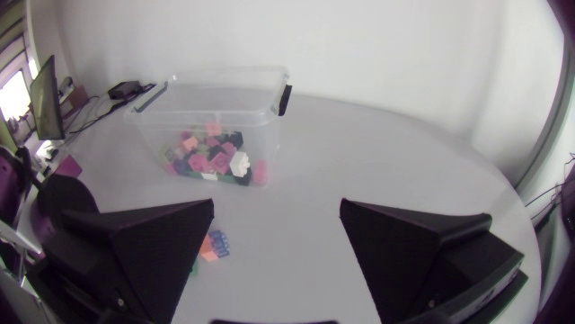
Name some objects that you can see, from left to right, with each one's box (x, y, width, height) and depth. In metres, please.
- black electronic device: [108, 81, 33, 19], 0.782 m
- clear plastic storage box: [124, 67, 167, 118], 0.253 m
- green toy block: [158, 145, 19, 20], 0.359 m
- pink toy block: [181, 137, 18, 15], 0.321 m
- pink toy block: [188, 154, 22, 19], 0.359 m
- pink toy block: [199, 236, 19, 26], 0.257 m
- pink toy block: [206, 122, 16, 14], 0.277 m
- pink toy block: [209, 152, 22, 23], 0.345 m
- pink toy block: [221, 142, 16, 15], 0.308 m
- white toy block: [229, 151, 21, 26], 0.338 m
- pink toy block: [252, 160, 16, 24], 0.361 m

